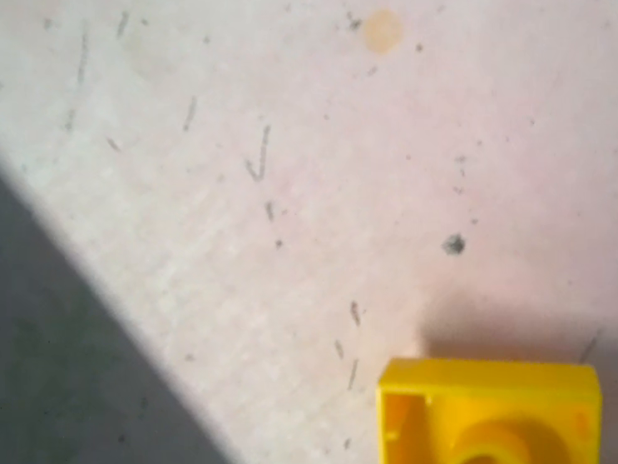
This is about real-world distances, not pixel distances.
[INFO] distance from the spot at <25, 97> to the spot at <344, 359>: 0.067 m
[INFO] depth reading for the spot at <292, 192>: 0.097 m
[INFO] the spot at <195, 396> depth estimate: 0.111 m
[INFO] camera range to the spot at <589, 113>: 0.076 m
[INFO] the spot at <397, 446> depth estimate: 0.080 m
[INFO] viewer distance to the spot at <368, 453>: 0.100 m
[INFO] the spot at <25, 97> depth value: 0.112 m
